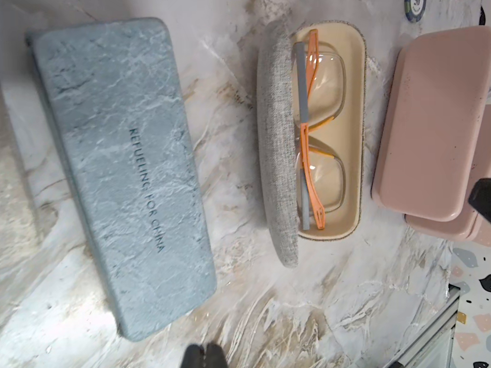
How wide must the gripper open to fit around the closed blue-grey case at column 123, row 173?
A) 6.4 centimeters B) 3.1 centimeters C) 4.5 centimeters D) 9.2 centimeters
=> A
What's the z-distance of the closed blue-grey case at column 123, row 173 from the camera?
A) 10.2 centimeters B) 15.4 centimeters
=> B
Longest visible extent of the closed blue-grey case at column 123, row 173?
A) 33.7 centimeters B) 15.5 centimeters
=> B
